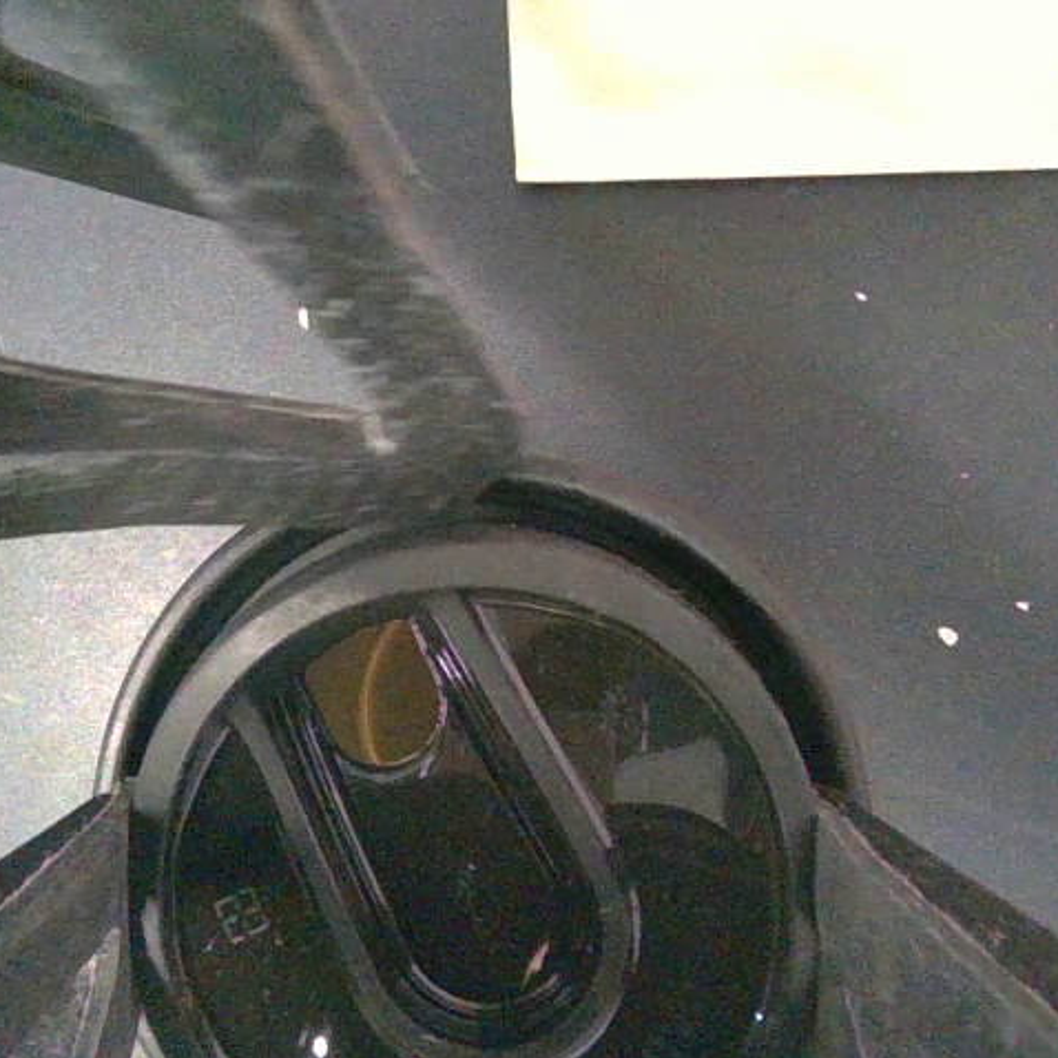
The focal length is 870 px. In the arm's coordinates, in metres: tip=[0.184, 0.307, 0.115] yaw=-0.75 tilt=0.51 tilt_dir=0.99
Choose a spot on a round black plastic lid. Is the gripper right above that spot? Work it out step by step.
Round black plastic lid: at (470, 897)
Going straight down, the gripper lands at: (463, 835)
Offset right in the picture ≈ 0.001 m
Offset up in the picture ≈ -0.004 m
Picture right, in the arm's axes = (cos(yaw), sin(yaw)) = (cos(-0.75), sin(-0.75)) = (0.732, -0.682)
Picture up, in the arm's axes = (-sin(yaw), cos(yaw)) = (0.682, 0.732)
Move = offset right * picture right + offset up * picture up = 0.001 * (0.732, -0.682) + (-0.004) * (0.682, 0.732) = (-0.002, -0.004) m
Target = tip + move = (0.184, 0.307) + (-0.002, -0.004) = (0.182, 0.303) m
Distance to move = sqrt((-0.002)^2 + (-0.004)^2) = 0.004 m
Lined up (within 0.02 m)? 0.004 < 0.02, so yes
